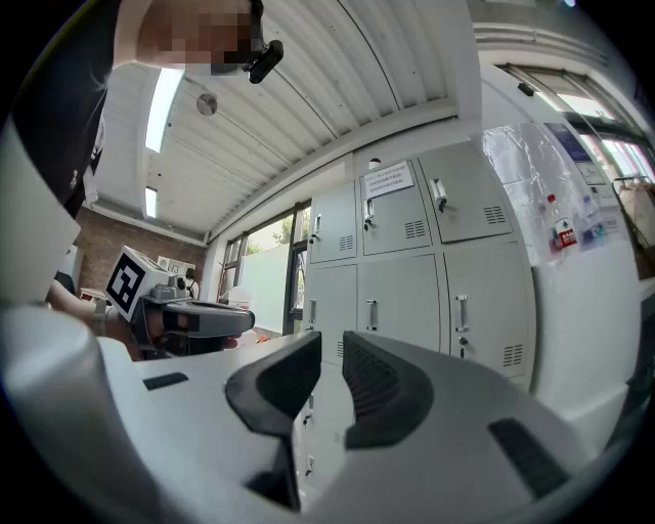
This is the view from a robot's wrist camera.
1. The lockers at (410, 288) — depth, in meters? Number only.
0.482
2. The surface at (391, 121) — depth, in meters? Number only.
1.167
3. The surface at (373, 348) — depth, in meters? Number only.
0.082
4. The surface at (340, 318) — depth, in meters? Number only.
0.603
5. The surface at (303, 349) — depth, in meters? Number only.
0.080
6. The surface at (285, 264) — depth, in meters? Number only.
2.174
